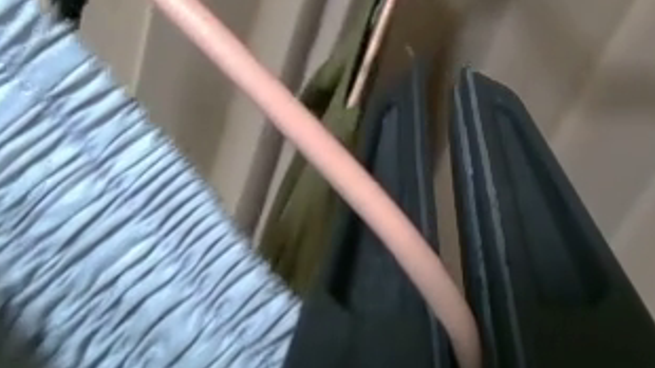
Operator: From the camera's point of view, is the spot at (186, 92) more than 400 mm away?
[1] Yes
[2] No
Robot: 1
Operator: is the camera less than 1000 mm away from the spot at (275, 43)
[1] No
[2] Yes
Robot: 2
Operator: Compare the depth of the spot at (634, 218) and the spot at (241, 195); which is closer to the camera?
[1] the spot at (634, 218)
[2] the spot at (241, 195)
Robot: 1
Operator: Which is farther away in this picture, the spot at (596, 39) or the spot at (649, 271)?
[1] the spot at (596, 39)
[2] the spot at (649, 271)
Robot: 2
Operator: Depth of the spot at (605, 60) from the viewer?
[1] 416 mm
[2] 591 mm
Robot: 2
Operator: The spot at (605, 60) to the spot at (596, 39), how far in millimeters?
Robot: 21 mm.
